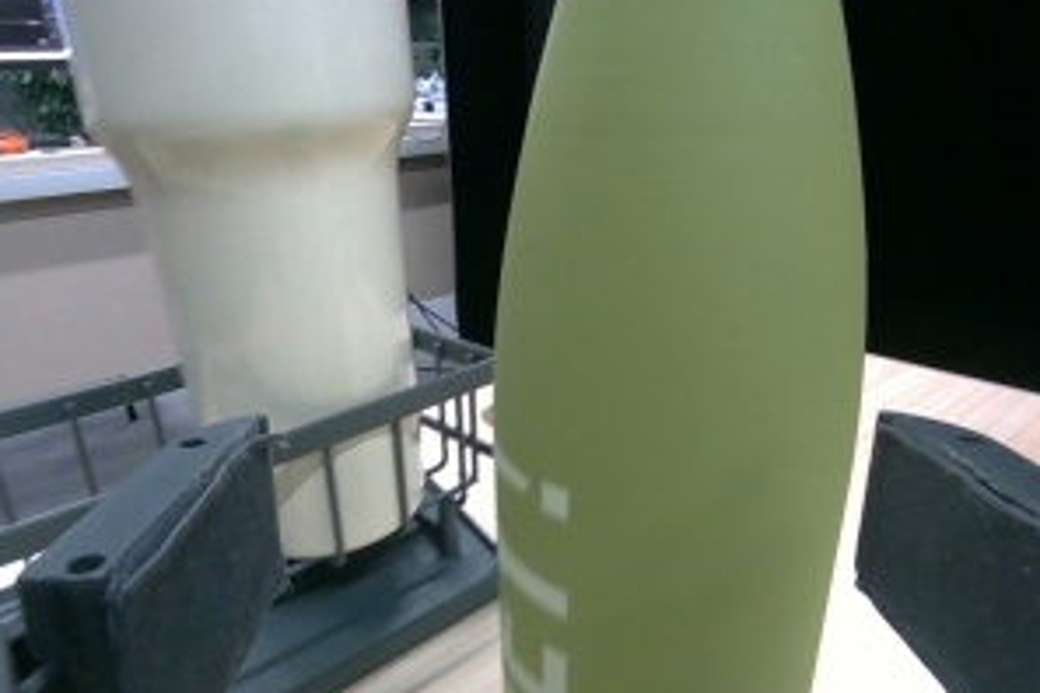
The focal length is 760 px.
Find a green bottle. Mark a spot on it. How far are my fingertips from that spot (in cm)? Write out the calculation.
Where the fingertips would meet: at (575, 449), depth ≈ 11.4 cm
Green bottle: at (684, 285), depth ≈ 11.4 cm
Ahead = object depth − fingertip depth = 11.4 − 11.4 = 0.0 cm
Right of the fingertips ≈ 1.6 cm
Down from the fingertips ≈ -2.5 cm
Total distance = √(ahead² + right² + down²) = √(0.0² + 1.6² + (-2.5)²) = 3.0 cm
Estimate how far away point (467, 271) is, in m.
1.601
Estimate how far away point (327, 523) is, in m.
0.259
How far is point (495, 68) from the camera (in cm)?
144.7
